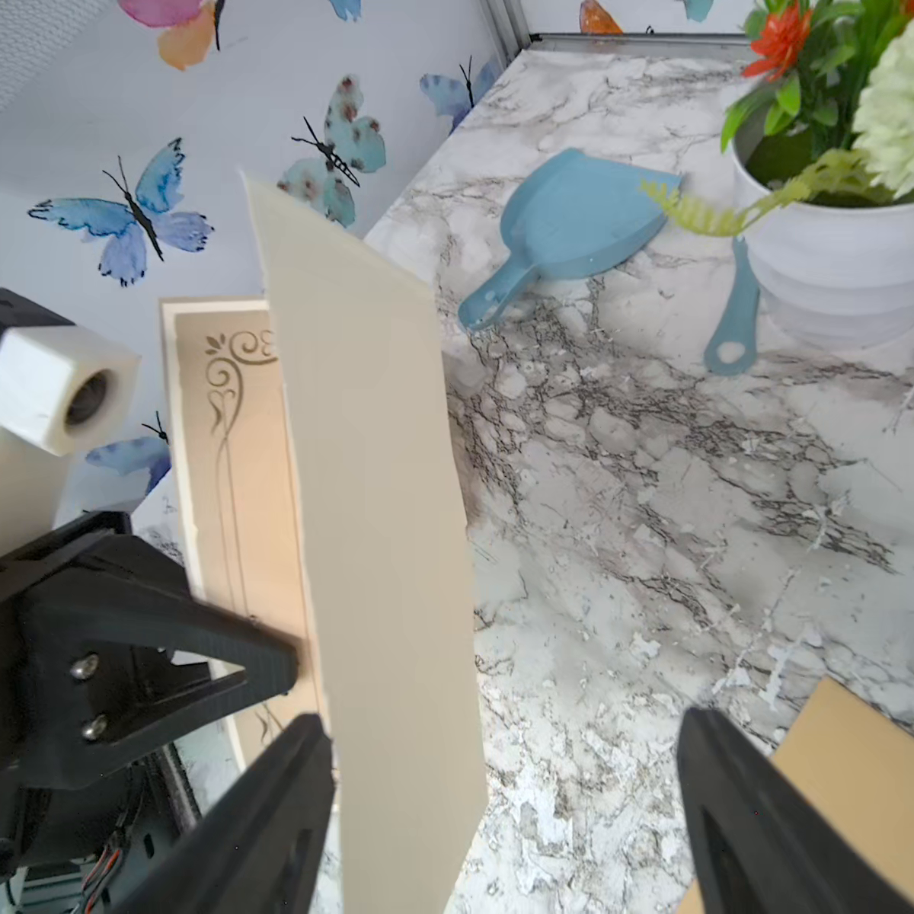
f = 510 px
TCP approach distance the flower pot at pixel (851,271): 7.4 in.
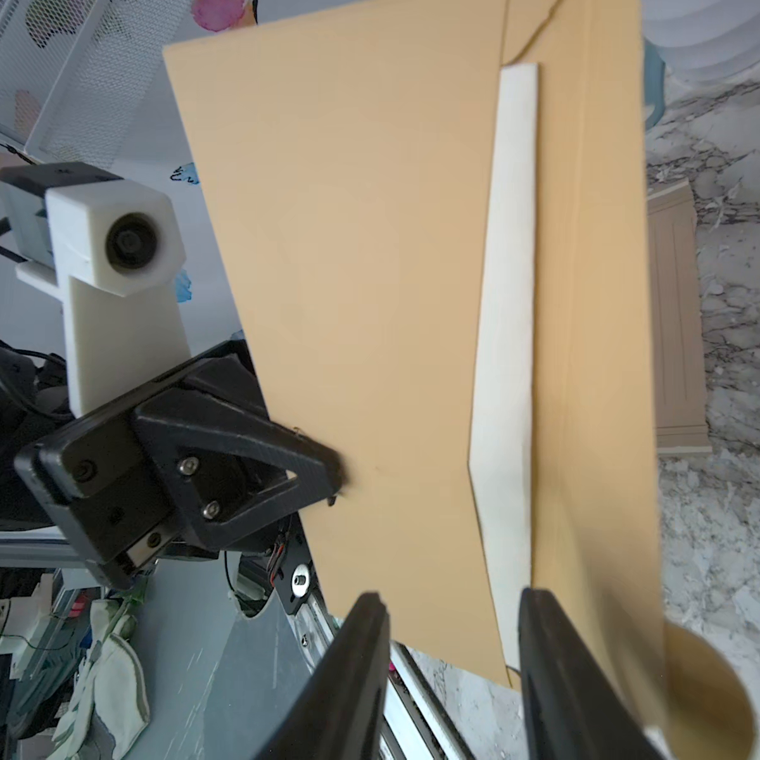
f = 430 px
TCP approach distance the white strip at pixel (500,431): 1.4 in.
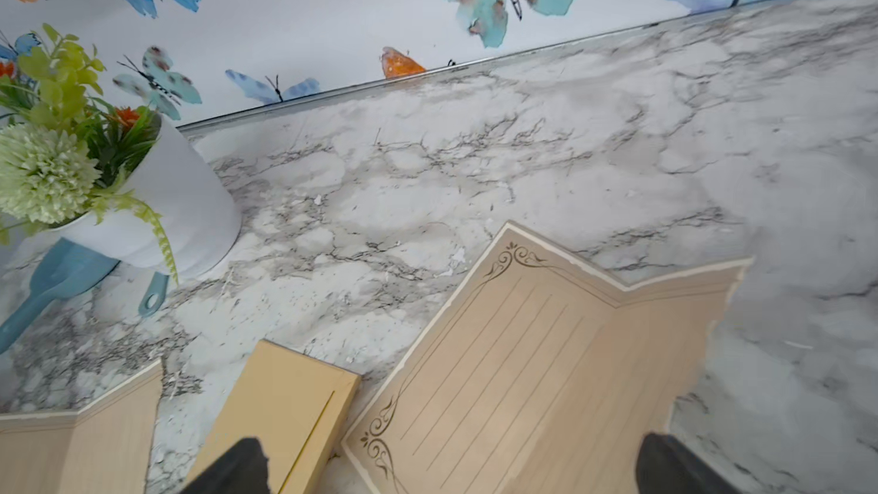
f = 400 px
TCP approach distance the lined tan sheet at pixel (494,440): 3.6 in.
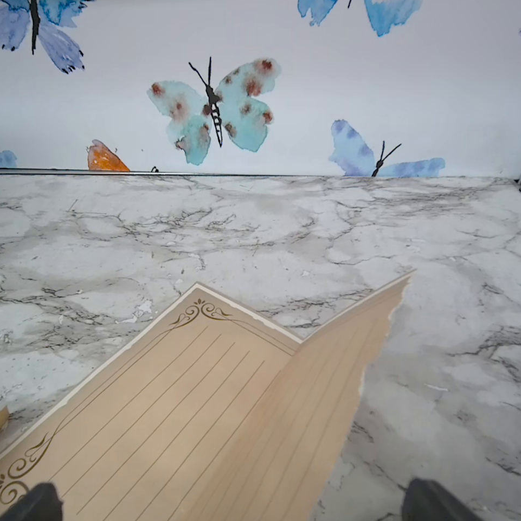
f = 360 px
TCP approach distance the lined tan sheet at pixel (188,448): 3.1 in.
